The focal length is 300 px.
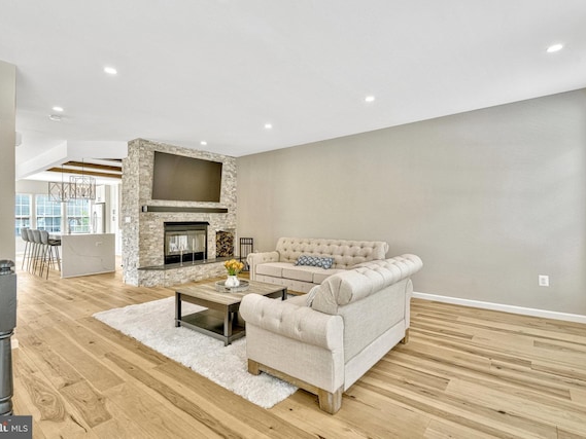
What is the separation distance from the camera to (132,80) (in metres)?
3.26

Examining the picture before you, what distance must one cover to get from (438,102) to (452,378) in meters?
3.23

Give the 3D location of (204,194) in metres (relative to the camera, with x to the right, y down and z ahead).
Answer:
(-1.98, -0.55, 6.68)

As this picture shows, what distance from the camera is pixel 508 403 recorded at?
2.09 metres

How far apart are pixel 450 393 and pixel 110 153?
258 inches

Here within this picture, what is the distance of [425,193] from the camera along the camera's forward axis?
4624mm

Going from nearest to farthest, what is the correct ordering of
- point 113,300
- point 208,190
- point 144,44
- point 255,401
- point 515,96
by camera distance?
point 255,401 → point 144,44 → point 515,96 → point 113,300 → point 208,190

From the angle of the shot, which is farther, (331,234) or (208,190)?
(208,190)

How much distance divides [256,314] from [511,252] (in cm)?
361

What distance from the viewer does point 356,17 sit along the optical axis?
2.26m

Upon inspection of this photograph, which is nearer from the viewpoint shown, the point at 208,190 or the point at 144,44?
the point at 144,44

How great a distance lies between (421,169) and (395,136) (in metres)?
0.70

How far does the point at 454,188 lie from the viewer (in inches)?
173

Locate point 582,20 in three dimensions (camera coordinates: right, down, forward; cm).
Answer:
(222, -154, 233)

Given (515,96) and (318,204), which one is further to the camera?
(318,204)

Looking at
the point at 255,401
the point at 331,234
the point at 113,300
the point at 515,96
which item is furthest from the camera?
the point at 331,234

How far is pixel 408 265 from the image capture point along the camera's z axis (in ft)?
9.31

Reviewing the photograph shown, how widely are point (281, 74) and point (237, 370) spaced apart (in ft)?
9.42

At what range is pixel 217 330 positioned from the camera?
125 inches

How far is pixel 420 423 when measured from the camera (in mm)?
1876

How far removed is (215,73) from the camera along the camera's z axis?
312cm

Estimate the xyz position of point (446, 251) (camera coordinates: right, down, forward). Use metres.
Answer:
(2.26, 0.47, 4.45)

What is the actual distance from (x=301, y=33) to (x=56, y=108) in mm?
3719
